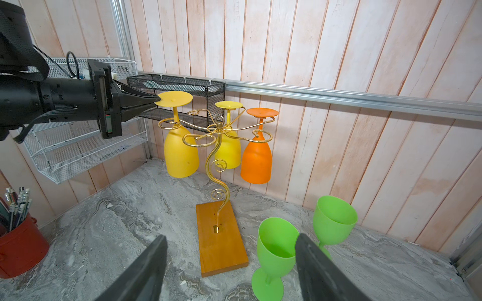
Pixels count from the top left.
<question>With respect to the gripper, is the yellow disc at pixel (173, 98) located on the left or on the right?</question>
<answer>left</answer>
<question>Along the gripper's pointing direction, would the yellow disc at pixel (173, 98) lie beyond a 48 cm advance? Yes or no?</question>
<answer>No</answer>
